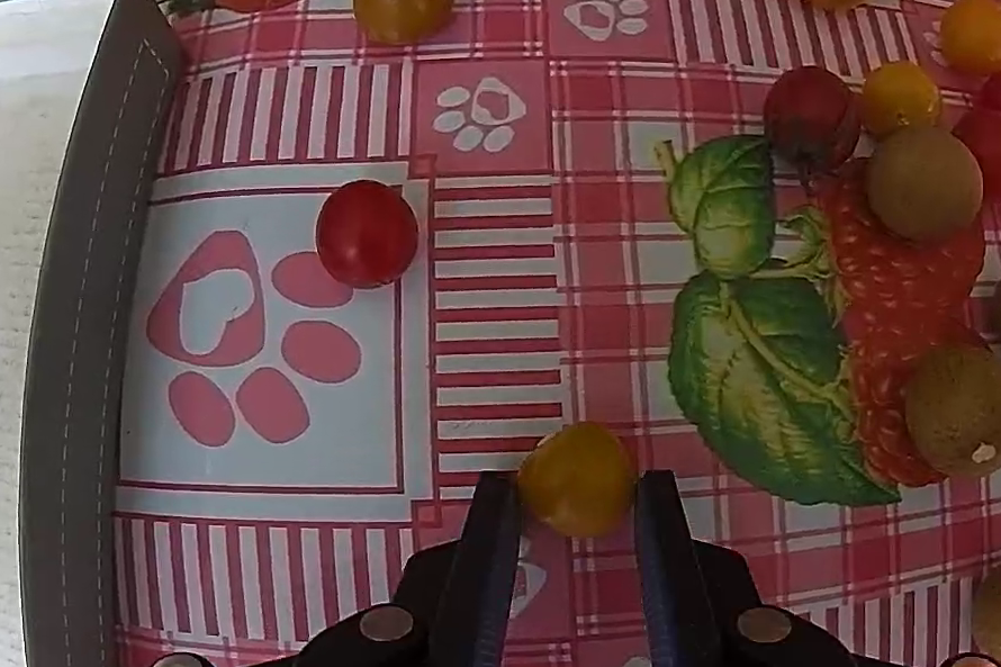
I'm trying to figure out if the red cherry tomato near 366,233 or the yellow fruit near 977,35 is closer to the camera. Which?
(a) the yellow fruit
(b) the red cherry tomato
-> (b)
To grasp the yellow cherry tomato near 578,477, what opening width is needed in millimetres?
-> 21 mm
distance the yellow fruit near 977,35 and the red cherry tomato near 366,233
(a) 154 mm
(b) 75 mm
-> (a)
